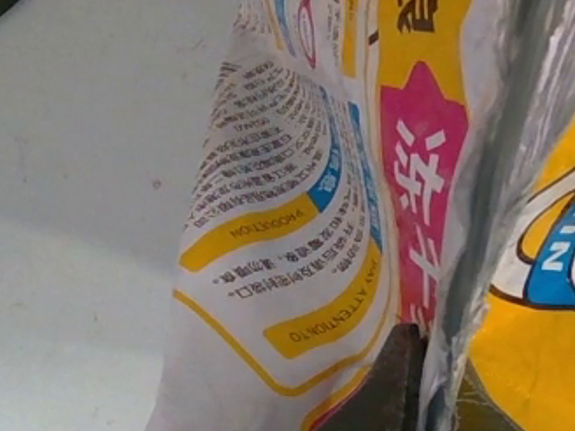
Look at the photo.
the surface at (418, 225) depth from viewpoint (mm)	130
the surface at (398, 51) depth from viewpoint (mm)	136
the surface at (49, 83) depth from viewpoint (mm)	404
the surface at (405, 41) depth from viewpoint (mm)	133
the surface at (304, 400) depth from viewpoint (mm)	154
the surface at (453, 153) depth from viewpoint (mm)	117
